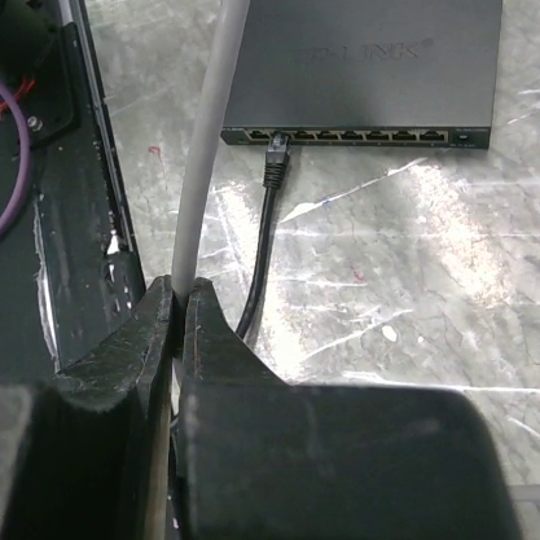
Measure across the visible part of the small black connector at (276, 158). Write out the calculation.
True size ≈ 3.4 cm
Endpoints: (274, 188), (279, 132)
Size in the image = √((279 − 274)² + (188 − 132)²) = 56 px
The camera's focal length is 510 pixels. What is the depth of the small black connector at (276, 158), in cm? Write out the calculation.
Depth = focal length × true size / size in the image = 510 × 3.4 / 56 = 31.0 cm
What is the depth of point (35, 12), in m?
0.438
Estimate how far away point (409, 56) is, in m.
0.286
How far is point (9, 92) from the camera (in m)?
0.434
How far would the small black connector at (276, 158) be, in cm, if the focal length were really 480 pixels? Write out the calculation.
Depth = focal length × true size / size in the image = 480 × 3.4 / 56 = 29.1 cm
